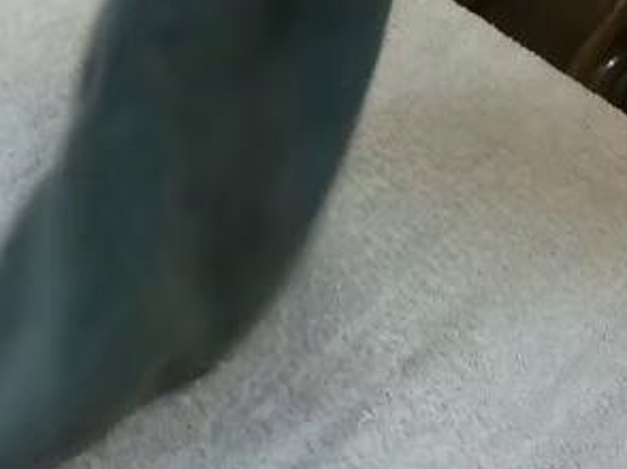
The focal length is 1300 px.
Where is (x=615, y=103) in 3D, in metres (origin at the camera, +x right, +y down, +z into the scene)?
(0.270, -0.118, 1.159)

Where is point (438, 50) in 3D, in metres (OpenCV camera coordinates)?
(0.058, -0.086, 0.606)

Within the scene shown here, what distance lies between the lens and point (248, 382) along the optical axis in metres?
0.452

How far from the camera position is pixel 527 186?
56.3 centimetres

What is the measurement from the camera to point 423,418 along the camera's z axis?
463 millimetres

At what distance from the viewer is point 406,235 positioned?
522 millimetres

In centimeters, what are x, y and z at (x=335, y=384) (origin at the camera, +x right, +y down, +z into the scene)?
(0.8, 5.4, 46.3)

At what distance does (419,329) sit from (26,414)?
0.502 feet

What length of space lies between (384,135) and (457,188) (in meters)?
0.039

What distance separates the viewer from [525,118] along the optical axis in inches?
23.36

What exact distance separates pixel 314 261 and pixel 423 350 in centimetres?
5.5

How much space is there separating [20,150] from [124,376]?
0.366ft

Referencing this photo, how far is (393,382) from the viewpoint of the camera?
471 mm

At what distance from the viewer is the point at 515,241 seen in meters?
0.538

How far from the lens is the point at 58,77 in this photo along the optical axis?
522mm

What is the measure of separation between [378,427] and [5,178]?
0.163m

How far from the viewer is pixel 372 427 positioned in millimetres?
454

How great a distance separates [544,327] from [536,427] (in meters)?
0.050
